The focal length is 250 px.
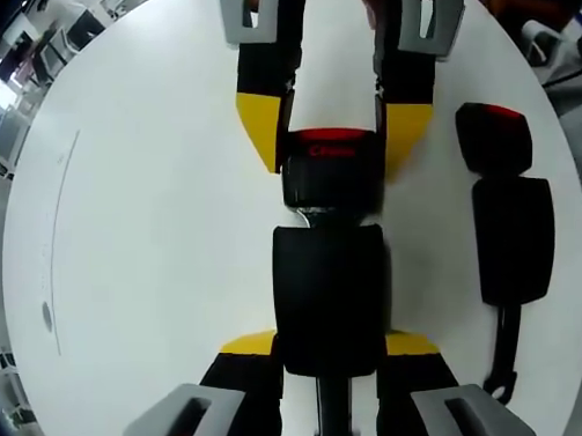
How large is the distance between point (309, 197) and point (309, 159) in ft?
0.061

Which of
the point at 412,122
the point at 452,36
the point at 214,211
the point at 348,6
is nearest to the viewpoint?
the point at 452,36

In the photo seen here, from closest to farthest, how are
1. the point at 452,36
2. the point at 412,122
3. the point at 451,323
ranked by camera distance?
the point at 452,36
the point at 412,122
the point at 451,323

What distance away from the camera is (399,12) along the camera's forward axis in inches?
2.39

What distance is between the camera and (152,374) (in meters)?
0.140

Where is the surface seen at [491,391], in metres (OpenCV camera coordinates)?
(0.124, 0.118, 0.089)

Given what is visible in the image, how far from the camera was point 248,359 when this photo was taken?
78 millimetres

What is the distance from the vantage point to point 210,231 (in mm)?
152

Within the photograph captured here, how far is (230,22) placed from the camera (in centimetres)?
7.2

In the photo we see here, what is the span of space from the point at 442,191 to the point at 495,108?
0.071 metres

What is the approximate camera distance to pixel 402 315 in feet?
0.396

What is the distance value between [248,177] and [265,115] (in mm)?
59

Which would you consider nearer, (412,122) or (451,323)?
(412,122)

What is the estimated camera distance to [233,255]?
0.479 feet

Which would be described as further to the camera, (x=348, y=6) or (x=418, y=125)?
(x=348, y=6)

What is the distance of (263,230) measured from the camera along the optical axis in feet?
0.478

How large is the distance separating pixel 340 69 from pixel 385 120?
99 mm

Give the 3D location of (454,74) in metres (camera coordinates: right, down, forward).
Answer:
(0.131, -0.121, 0.144)

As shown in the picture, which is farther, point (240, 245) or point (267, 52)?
point (240, 245)

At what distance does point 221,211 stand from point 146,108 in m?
0.147

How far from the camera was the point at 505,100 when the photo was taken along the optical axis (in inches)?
5.18

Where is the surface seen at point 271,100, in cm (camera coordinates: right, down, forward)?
(-1.0, -5.0, 9.6)

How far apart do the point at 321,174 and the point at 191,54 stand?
0.208 meters
